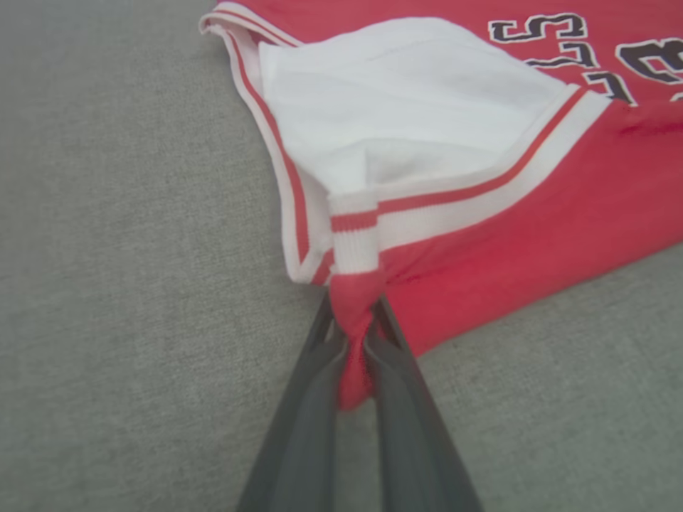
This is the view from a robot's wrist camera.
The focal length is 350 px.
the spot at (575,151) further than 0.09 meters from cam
yes
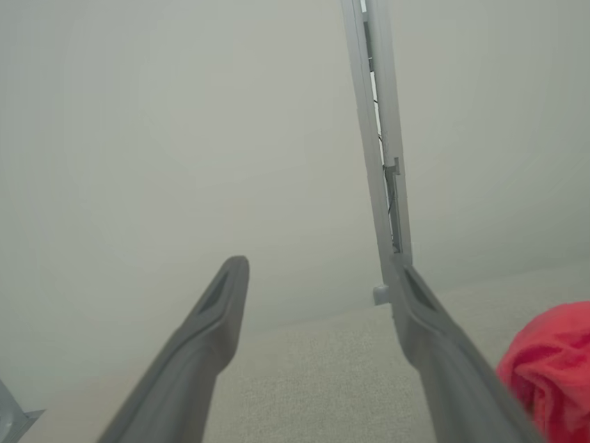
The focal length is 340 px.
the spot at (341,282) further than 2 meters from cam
no
